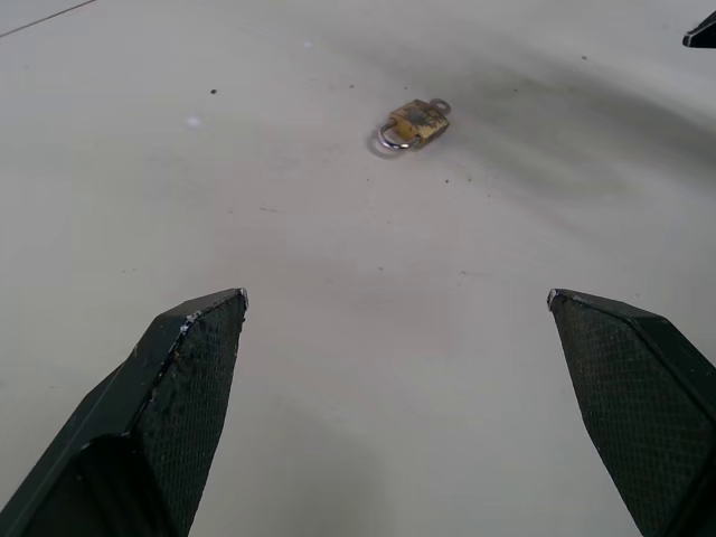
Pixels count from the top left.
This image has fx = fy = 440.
Input: Is it more than 10 centimetres from the camera to the spot at pixel <173, 359>?
Output: No
Input: What's the camera's distance to the spot at pixel <567, 123>? Roughly is fine.
Output: Depth: 24 centimetres.
Input: Please determine how far apart the spot at pixel <464, 191> and the spot at pixel <575, 170> are. Roughly is fine.
Output: I'd say 6 centimetres.
Input: Give me the depth of the spot at pixel <410, 208>. Roughly is fine.
Output: The spot at pixel <410, 208> sits about 19 centimetres away.
Input: Compute the depth of the spot at pixel <389, 63> in camera coordinates. Roughly is fine.
Output: Roughly 24 centimetres from the viewpoint.
Input: Estimate, in the real 3D scene, the distance from the spot at pixel <389, 63> to the spot at pixel <674, 354>. Roughly is fine.
Output: roughly 22 centimetres
Input: Camera distance of the spot at pixel <575, 170>? Roughly is fine.
Output: Roughly 22 centimetres from the viewpoint.
